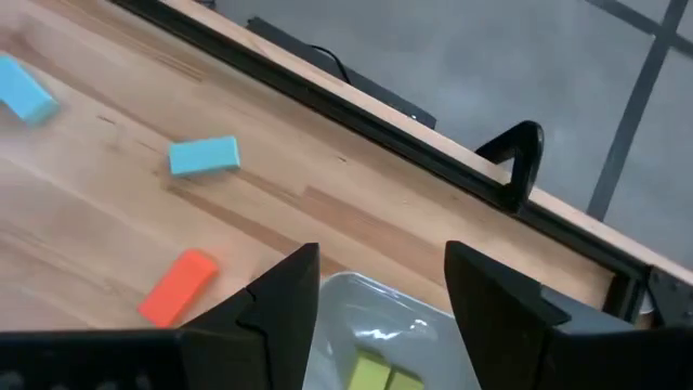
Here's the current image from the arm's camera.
Could you work out how far sideways the hand has to go to line up with the black frame rail @ (641, 277)? Reply in plain English.
=> Maybe 28.7 cm to the right.
What's the sideways correction so the jaws line up with the light blue block @ (200, 156)? Reply in plain English.
=> Around 15.6 cm to the left.
how far left right up down to get on the lime green block @ (364, 369)
Reply in plain English.
=> 0.1 cm to the left and 18.8 cm down.
if the hand moves 50 cm straight ahead, does it still fall short of the black frame rail @ (641, 277)
=> no
I'm the arm. In my wrist camera, how far is the black frame rail @ (641, 277) above or below where I'm pointing? Reply in plain English.
=> Jog 14.9 cm down.
